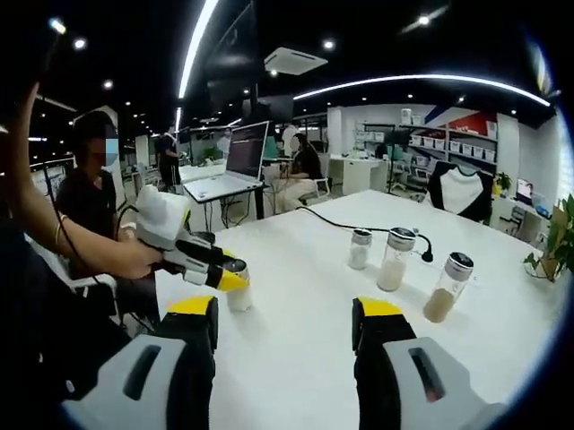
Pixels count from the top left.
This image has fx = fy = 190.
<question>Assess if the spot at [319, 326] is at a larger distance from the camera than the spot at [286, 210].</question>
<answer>Nope.</answer>
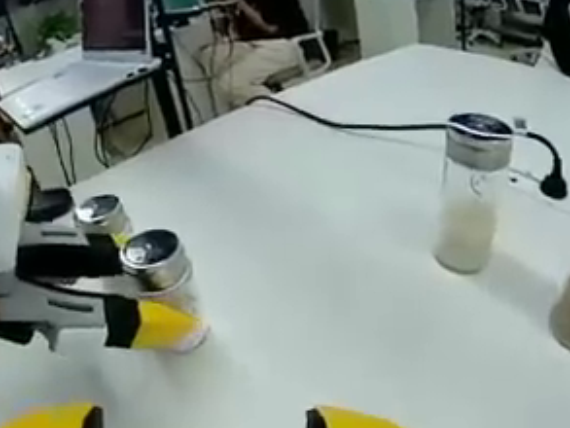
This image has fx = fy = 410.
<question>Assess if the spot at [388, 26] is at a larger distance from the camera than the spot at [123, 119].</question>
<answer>Yep.</answer>
